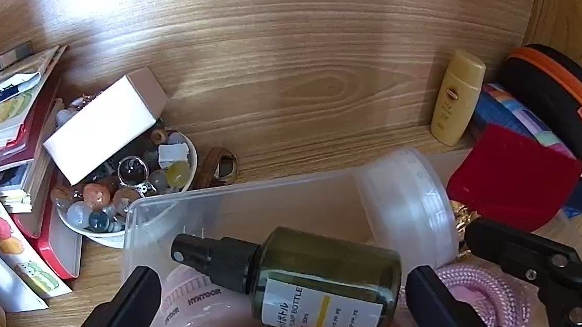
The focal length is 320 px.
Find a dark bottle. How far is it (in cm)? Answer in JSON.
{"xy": [302, 280], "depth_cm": 10.7}
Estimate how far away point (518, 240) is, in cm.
10.0
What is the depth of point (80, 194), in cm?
17.3
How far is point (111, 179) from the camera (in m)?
0.179
